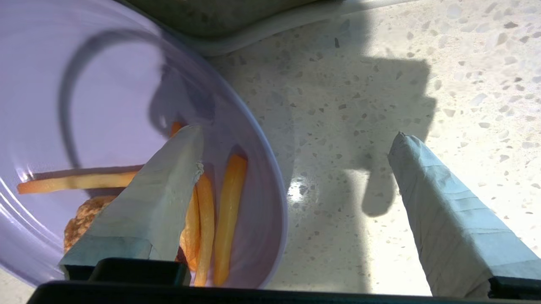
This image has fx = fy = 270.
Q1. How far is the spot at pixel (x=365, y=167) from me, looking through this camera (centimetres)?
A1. Close to 13.5 centimetres.

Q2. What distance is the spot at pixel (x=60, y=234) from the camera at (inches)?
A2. 7.1 inches, roughly.

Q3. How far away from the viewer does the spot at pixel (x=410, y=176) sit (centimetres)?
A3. I'd say 10.2 centimetres.

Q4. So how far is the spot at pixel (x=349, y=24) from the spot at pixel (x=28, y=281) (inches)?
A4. About 9.5 inches apart.

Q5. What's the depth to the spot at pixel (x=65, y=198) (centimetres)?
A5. The camera is 16.7 centimetres from the spot at pixel (x=65, y=198).

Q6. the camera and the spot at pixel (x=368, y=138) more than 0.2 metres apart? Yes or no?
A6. No.

